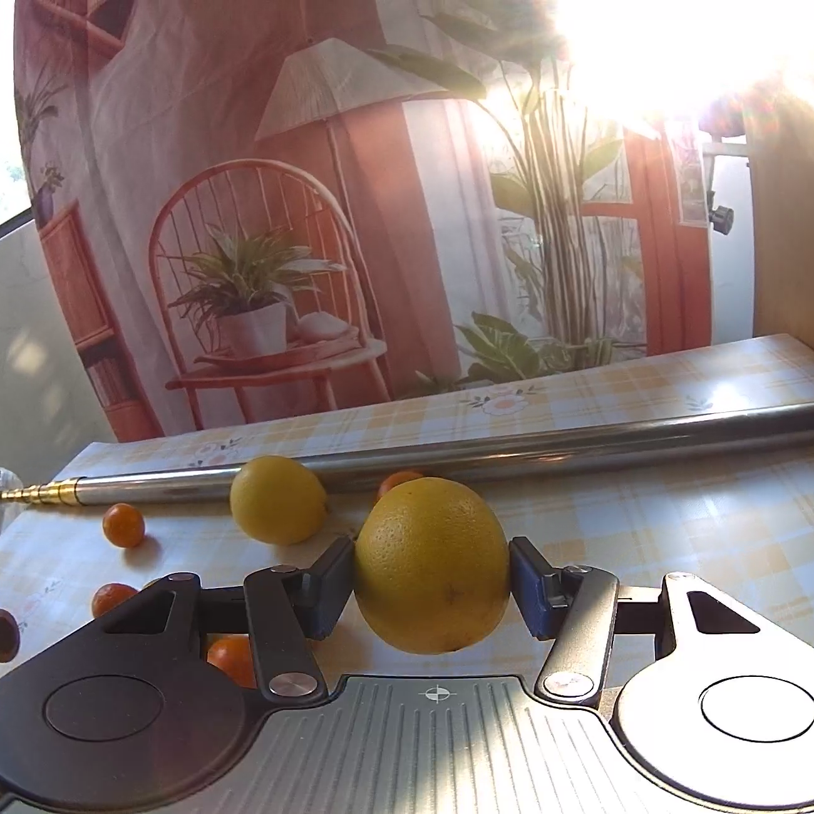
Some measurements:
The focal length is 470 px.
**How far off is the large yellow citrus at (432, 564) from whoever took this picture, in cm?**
11.5 centimeters

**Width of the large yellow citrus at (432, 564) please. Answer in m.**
0.042 meters

